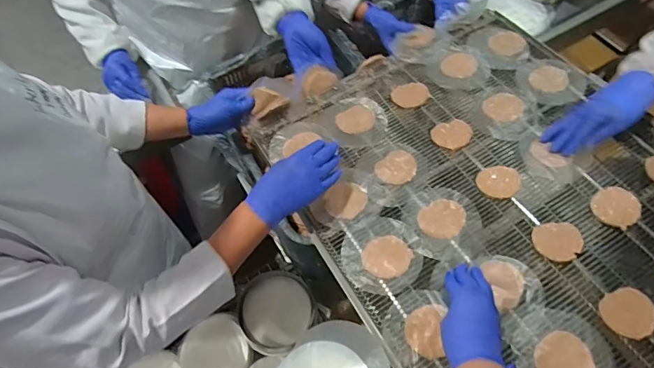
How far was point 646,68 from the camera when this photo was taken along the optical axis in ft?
2.304

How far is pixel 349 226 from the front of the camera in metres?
0.680

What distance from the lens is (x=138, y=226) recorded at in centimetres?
69.7

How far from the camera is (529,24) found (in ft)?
3.897

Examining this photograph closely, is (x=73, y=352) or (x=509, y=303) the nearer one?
(x=73, y=352)

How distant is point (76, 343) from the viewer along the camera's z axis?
19.11 inches

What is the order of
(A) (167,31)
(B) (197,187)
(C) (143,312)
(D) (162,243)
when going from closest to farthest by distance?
(C) (143,312) → (D) (162,243) → (A) (167,31) → (B) (197,187)

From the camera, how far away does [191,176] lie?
1.102 meters

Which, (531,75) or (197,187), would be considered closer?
(531,75)

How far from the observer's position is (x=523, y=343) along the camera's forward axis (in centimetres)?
56.8

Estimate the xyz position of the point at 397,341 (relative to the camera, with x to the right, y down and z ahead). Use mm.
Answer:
(97, 215, 580)

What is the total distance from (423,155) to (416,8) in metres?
0.616

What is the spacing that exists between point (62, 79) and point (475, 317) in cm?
128.8

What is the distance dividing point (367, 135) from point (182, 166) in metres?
0.537

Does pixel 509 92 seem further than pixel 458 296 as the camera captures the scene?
Yes

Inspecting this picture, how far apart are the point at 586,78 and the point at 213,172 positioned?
885mm

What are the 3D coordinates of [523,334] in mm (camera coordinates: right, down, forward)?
(268, 204, 574)

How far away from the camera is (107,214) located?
57.2cm

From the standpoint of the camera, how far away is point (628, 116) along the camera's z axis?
0.684m

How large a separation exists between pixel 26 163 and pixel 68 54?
92.3 cm

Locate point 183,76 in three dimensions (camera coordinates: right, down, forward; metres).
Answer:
(-0.359, -0.269, 1.053)

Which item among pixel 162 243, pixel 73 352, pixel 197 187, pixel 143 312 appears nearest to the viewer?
pixel 73 352

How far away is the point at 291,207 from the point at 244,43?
60.0 centimetres
